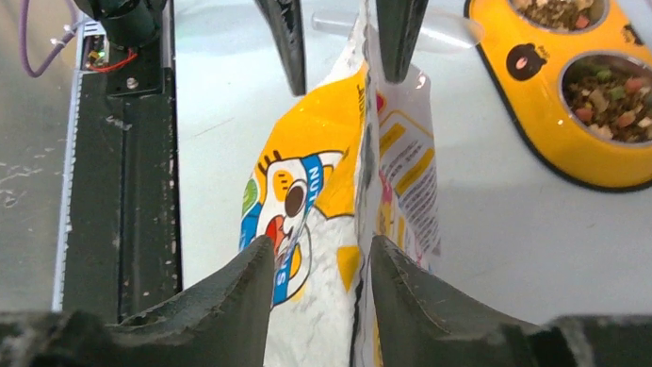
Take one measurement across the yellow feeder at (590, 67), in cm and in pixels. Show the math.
Actual size ≈ 19.8 cm
Edge pixels: (513, 119), (639, 35)
Size in the image = √((639 - 513)² + (119 - 35)²) = 151 px
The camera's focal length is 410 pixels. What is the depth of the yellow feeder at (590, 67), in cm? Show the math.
Distance from the camera = focal length × actual size / size in the image = 410 × 19.8 / 151 = 53.8 cm
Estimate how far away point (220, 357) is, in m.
0.077
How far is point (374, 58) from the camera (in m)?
0.241
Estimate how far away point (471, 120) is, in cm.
51.9
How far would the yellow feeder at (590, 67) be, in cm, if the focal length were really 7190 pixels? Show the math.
Distance from the camera = focal length × actual size / size in the image = 7190 × 19.8 / 151 = 942.8 cm
